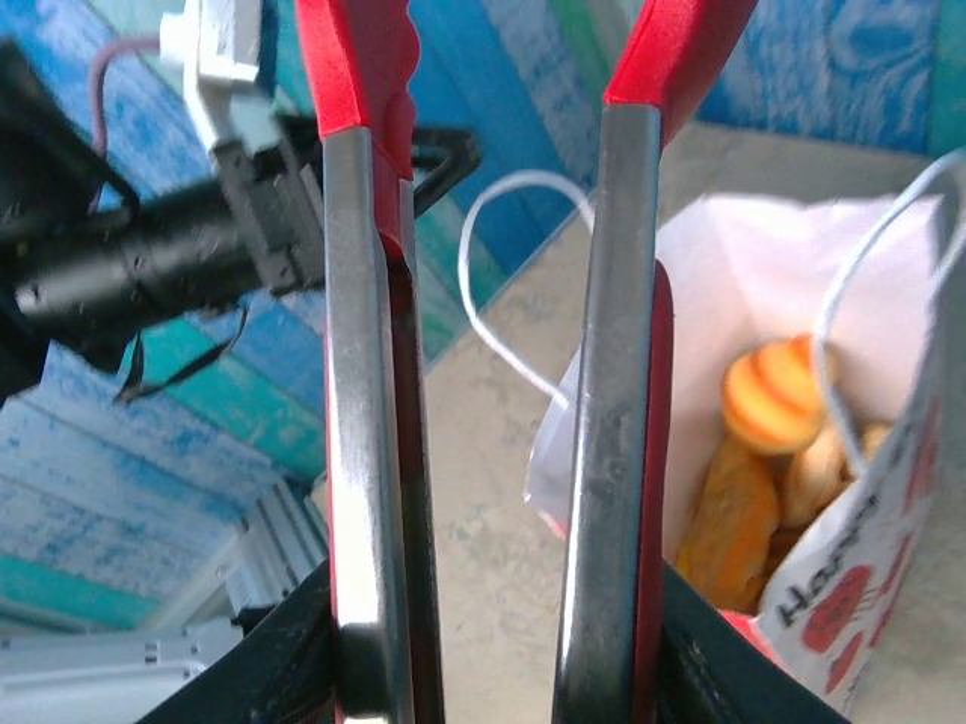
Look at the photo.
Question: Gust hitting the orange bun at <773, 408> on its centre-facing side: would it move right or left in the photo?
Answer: right

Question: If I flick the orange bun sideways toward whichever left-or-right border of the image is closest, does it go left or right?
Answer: right

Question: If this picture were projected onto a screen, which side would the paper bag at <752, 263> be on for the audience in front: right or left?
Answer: right

